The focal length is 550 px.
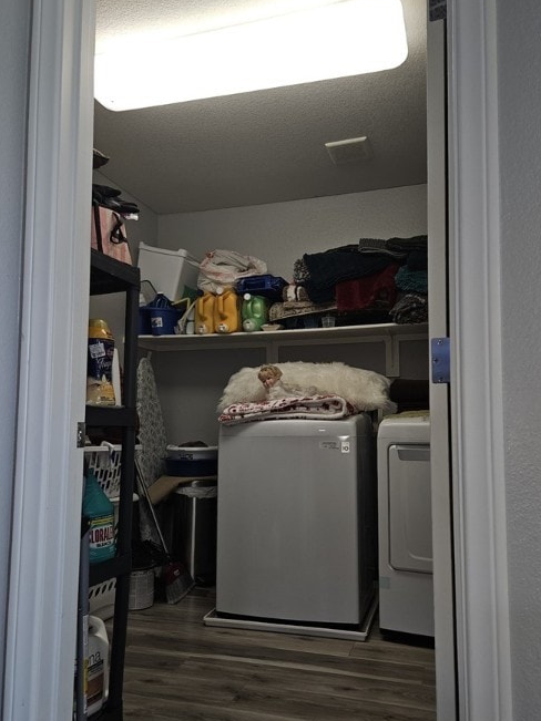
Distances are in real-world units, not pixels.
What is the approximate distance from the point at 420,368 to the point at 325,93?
1604 millimetres

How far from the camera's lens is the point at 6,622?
43.3 inches

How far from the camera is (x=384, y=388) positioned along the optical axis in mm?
2814

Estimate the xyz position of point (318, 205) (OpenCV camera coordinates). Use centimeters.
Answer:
(32, -101, 364)

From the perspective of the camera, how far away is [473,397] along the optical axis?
36.3 inches

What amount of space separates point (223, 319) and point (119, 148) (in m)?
1.06

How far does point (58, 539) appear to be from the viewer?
44.4 inches

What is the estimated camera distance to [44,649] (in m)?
1.09

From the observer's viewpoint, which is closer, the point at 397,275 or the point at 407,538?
the point at 407,538

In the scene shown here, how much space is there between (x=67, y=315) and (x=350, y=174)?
8.20 ft

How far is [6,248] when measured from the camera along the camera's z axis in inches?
47.0

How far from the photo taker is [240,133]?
2.81 m

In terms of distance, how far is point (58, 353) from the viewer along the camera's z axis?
115cm

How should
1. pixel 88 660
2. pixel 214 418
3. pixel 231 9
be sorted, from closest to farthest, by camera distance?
pixel 88 660 → pixel 231 9 → pixel 214 418

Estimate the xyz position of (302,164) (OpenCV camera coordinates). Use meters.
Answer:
(0.18, -1.10, 3.15)

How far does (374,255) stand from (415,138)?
612 millimetres

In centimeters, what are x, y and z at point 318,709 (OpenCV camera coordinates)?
(16, 113, 175)

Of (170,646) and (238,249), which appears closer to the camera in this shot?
(170,646)

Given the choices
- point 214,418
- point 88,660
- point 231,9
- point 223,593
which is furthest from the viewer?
point 214,418

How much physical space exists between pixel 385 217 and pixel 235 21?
167 cm

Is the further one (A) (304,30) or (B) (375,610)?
(B) (375,610)

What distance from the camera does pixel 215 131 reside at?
2.79 m

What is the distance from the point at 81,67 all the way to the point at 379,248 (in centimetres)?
200
